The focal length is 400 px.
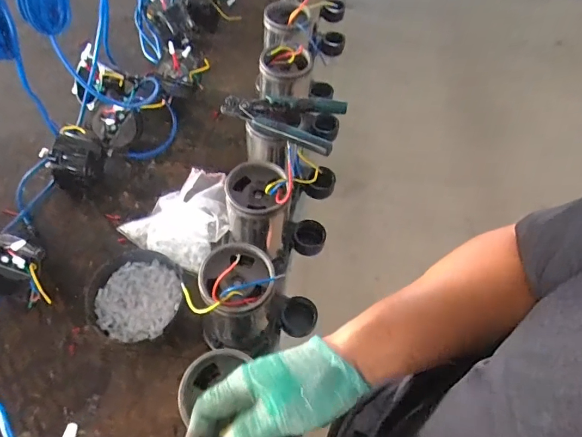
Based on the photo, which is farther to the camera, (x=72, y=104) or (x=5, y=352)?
(x=72, y=104)

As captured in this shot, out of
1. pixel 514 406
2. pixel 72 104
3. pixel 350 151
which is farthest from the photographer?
pixel 350 151

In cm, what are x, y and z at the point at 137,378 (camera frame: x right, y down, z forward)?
(-22.2, 23.1, 56.3)

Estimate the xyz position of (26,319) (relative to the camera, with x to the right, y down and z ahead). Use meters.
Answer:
(-0.403, 0.153, 0.584)

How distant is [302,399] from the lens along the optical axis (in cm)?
30.8

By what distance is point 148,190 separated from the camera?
0.731m

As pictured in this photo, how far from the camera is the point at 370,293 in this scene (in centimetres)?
159.2

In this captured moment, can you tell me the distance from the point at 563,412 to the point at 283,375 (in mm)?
180

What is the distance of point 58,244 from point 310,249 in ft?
1.381

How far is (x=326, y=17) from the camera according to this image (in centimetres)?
101.8

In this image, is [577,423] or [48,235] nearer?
[577,423]

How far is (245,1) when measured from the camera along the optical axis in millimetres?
1009

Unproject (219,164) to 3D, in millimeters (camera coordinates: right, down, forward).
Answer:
(-144, -106, 792)

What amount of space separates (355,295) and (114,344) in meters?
1.139

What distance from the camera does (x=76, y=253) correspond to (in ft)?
2.120

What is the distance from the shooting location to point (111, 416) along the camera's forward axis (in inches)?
21.16

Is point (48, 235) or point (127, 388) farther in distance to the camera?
point (48, 235)

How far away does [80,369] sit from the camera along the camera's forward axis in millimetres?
563

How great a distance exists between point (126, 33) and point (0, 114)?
342mm

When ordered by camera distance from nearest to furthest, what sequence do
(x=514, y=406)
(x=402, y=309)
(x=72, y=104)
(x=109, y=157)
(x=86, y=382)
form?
(x=514, y=406) < (x=402, y=309) < (x=86, y=382) < (x=109, y=157) < (x=72, y=104)

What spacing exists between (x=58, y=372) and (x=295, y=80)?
579 mm

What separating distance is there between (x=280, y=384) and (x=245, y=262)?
0.678 feet

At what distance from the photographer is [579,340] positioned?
0.223 m
